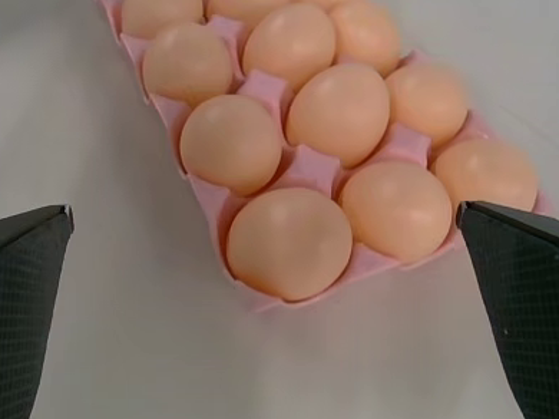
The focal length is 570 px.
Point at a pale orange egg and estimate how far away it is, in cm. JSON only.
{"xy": [291, 236], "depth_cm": 18.8}
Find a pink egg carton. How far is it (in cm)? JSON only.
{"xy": [307, 167], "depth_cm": 21.5}
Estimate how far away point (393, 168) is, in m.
0.213
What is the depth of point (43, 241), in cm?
8.9
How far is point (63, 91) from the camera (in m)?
0.290
